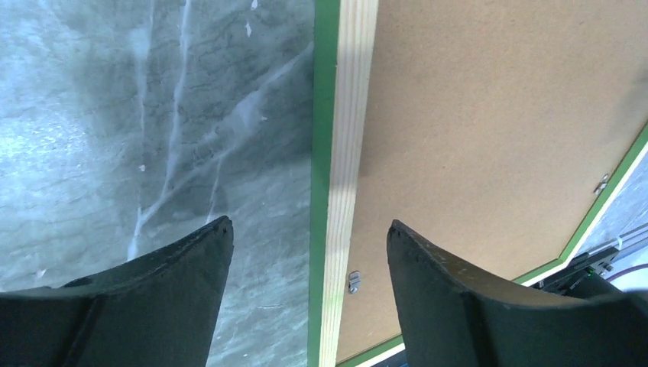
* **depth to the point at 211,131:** 5.3 inches
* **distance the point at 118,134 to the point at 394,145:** 5.0 inches
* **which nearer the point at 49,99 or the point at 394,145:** The point at 49,99
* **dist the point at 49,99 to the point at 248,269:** 4.7 inches
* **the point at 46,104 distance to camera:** 4.1 inches
